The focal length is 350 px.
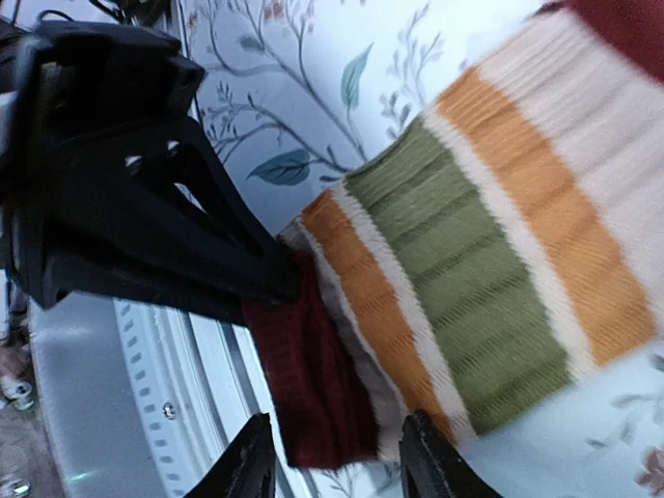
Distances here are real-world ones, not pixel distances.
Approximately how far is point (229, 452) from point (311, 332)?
0.04 meters

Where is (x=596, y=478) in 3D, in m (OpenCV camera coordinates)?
(0.076, 0.067, 0.067)

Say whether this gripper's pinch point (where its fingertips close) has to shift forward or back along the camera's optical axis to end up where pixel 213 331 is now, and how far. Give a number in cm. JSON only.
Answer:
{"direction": "forward", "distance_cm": 6.1}

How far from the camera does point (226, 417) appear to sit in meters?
0.15

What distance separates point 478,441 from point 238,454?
6.9cm

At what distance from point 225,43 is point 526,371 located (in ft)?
0.69

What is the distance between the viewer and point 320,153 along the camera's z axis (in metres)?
0.13

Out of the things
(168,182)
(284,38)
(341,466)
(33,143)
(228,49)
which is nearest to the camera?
(33,143)

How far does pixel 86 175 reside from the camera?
0.239 ft

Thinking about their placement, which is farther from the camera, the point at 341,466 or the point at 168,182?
the point at 168,182

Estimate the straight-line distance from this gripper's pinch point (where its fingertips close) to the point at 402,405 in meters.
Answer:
0.02

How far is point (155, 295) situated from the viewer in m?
0.10

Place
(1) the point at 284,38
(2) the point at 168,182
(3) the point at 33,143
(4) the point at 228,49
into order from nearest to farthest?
(3) the point at 33,143 → (2) the point at 168,182 → (1) the point at 284,38 → (4) the point at 228,49

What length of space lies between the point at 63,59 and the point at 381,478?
0.528 ft

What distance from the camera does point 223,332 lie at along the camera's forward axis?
152mm

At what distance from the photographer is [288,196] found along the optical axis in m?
0.14

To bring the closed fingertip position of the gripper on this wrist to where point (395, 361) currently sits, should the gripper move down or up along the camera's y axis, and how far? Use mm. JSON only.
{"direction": "up", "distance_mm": 20}

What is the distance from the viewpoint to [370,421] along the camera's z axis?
0.10 m

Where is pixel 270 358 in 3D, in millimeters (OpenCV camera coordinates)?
(-19, 33, 100)

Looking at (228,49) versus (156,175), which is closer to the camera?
(156,175)

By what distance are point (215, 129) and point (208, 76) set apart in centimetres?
4.1

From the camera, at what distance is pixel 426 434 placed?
0.08 meters

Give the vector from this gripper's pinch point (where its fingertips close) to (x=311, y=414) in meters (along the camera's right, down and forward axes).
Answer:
(-0.008, -0.004, 0.000)

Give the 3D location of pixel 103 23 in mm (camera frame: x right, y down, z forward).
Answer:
(-72, -70, 79)

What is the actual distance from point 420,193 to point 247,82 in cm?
11.3

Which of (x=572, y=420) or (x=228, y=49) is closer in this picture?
(x=572, y=420)

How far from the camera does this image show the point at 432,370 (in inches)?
3.49
